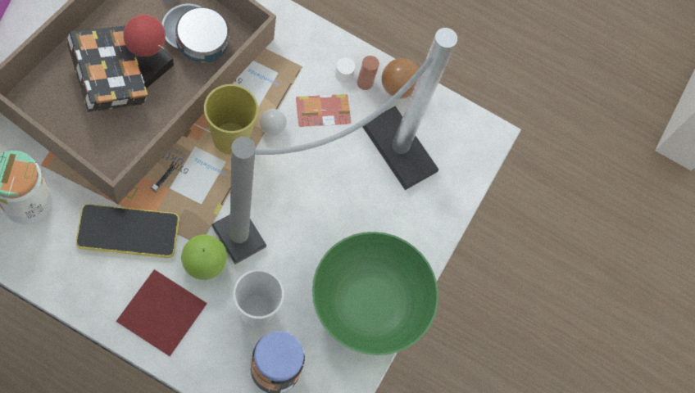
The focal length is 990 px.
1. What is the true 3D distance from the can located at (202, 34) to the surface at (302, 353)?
approx 54 cm
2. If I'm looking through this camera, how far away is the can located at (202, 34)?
Depth: 156 cm.
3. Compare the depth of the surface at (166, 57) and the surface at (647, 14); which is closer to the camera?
That's the surface at (166, 57).
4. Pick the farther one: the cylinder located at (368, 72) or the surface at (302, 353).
The cylinder located at (368, 72) is the farther one.
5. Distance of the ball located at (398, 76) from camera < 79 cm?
no
